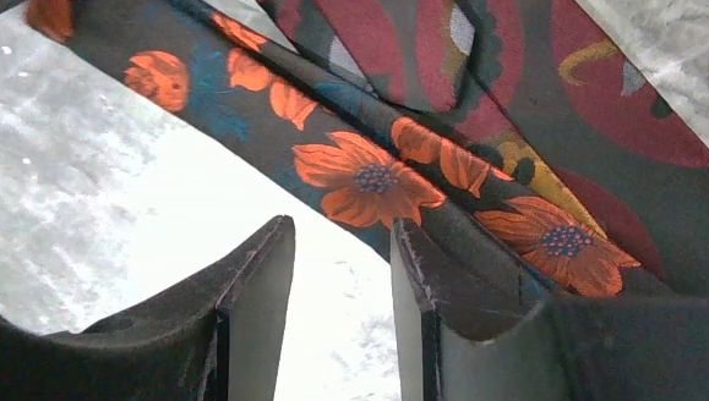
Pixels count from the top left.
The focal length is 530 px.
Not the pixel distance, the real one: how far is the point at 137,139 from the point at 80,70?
As the crow flies, the point at 137,139 to the point at 80,70 is 0.034 metres.

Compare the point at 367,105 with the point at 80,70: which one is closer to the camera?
When the point at 367,105 and the point at 80,70 are compared by distance to the camera, the closer is the point at 367,105.

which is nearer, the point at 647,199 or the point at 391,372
Weighing the point at 647,199 against the point at 391,372 for camera distance, the nearer is the point at 647,199.

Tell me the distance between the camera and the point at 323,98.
The distance between the lens and the point at 323,98 is 0.161 metres.

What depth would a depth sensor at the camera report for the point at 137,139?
The distance between the camera and the point at 137,139 comes out to 0.196 metres.

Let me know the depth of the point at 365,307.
Measured from the camera, the point at 365,307 is 0.187 metres away.

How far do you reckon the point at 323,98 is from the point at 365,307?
A string stretched from the point at 323,98 to the point at 365,307 would measure 0.074 metres.

